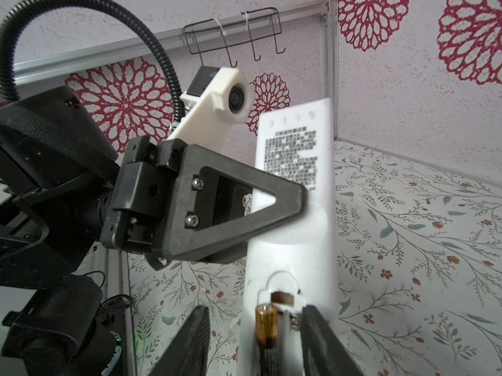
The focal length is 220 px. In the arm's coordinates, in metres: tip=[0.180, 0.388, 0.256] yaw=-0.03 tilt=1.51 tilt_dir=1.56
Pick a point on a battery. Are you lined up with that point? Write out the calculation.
Battery: pixel (265, 310)
Going straight down, the gripper lands at: (259, 335)
Gap right in the image ≈ 0.005 m
Gap up in the image ≈ 0.007 m
Image right, in the arm's axes = (cos(yaw), sin(yaw)) = (cos(-0.03), sin(-0.03)) = (1.000, -0.030)
Image up, in the arm's axes = (-sin(yaw), cos(yaw)) = (0.030, 1.000)
Move = gap right * image right + gap up * image up = 0.005 * (1.000, -0.030) + 0.007 * (0.030, 1.000) = (0.005, 0.007) m
New position = tip + move = (0.180, 0.388) + (0.005, 0.007) = (0.185, 0.395) m
Length of the move = sqrt(0.005^2 + 0.007^2) = 0.009 m
Lined up (within 0.02 m)? 0.009 < 0.02, so yes
